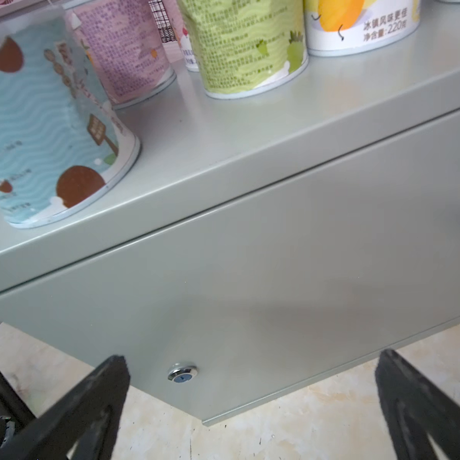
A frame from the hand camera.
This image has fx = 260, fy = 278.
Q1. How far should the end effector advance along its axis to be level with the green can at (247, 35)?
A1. 0.100 meters

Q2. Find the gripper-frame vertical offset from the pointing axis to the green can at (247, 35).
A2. up by 0.107 meters

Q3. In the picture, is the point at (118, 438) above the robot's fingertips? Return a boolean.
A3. false

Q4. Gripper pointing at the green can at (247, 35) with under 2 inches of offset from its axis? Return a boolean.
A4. false

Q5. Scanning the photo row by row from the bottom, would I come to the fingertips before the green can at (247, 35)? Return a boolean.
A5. true

